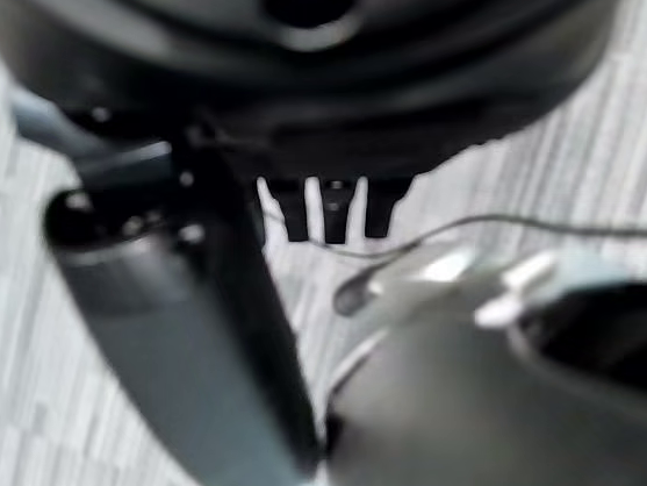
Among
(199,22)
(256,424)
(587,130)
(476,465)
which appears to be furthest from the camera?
(587,130)

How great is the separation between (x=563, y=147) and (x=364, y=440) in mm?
656

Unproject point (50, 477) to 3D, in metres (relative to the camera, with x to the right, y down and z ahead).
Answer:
(-0.551, 0.473, 0.686)

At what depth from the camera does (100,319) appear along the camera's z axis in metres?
0.06

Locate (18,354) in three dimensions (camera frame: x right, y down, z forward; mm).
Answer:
(-600, 219, 682)

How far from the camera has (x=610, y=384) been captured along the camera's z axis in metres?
0.06

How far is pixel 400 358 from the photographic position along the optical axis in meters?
0.11

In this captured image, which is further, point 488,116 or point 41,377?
point 41,377

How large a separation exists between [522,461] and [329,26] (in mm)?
76

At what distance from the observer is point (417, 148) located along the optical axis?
65mm

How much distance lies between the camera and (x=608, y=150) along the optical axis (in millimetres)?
580

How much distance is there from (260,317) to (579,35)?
0.07 m

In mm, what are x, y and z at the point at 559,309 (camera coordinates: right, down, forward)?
(55, 16, 81)

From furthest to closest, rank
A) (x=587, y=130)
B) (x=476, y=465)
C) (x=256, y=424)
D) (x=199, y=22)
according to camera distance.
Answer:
(x=587, y=130) > (x=256, y=424) > (x=476, y=465) > (x=199, y=22)

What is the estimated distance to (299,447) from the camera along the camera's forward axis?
0.338ft

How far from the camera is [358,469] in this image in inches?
4.04

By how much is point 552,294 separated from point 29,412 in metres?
0.94

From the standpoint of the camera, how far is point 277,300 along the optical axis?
85 mm

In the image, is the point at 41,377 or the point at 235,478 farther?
the point at 41,377

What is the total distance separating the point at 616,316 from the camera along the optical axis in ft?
0.23

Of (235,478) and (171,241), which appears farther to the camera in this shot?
(235,478)

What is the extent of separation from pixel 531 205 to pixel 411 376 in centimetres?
59.8

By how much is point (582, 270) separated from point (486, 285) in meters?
0.02
